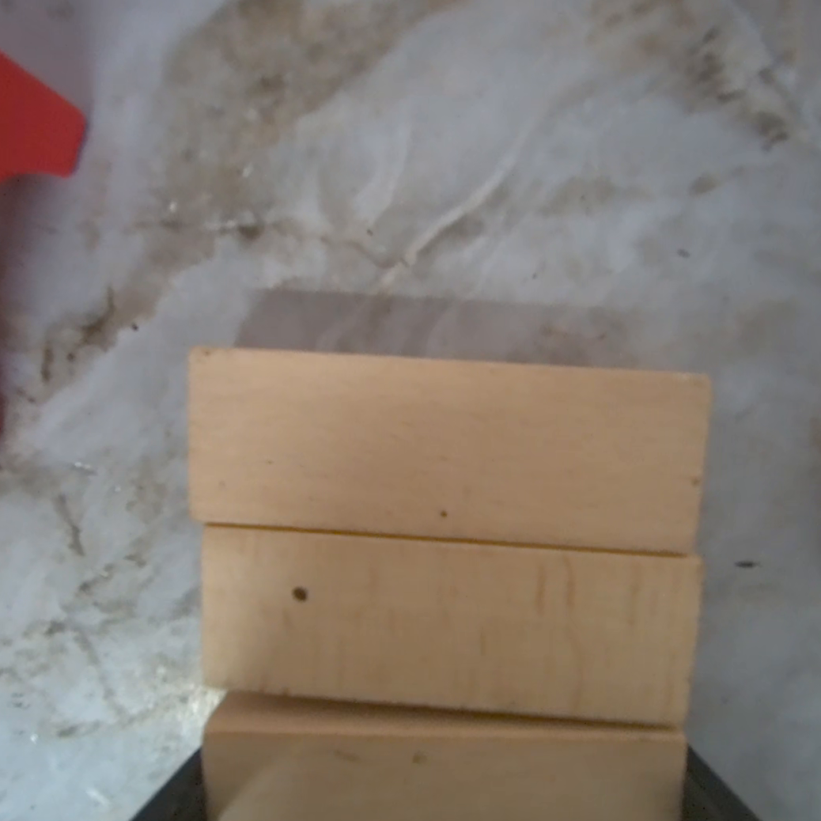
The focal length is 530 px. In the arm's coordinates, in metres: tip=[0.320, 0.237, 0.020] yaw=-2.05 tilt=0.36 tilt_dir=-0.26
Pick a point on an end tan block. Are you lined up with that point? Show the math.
End tan block: at (444, 818)
Where the gripper would land: (437, 771)
Gap right in the image ≈ 0.002 m
Gap up in the image ≈ 0.002 m
Image right, in the arm's axes = (cos(yaw), sin(yaw)) = (cos(-2.05), sin(-2.05)) = (-0.461, -0.887)
Image up, in the arm's axes = (-sin(yaw), cos(yaw)) = (0.887, -0.461)
Move = gap right * image right + gap up * image up = 0.002 * (-0.461, -0.887) + 0.002 * (0.887, -0.461) = (0.001, -0.003) m
Target = tip + move = (0.320, 0.237) + (0.001, -0.003) = (0.321, 0.234) m
Length of the move = sqrt(0.001^2 + (-0.003)^2) = 0.003 m
Lined up (within 0.02 m)? 0.003 < 0.02, so yes
